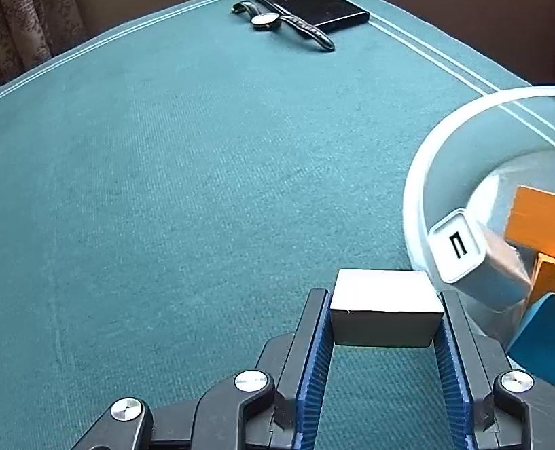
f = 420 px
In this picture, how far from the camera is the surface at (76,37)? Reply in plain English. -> About 820 millimetres.
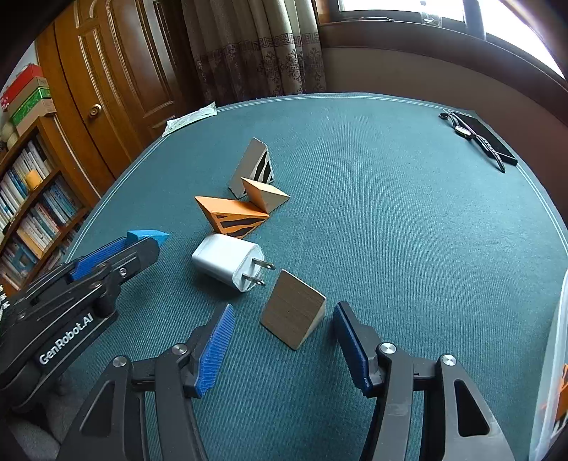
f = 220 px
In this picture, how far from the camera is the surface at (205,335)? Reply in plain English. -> About 86 millimetres.
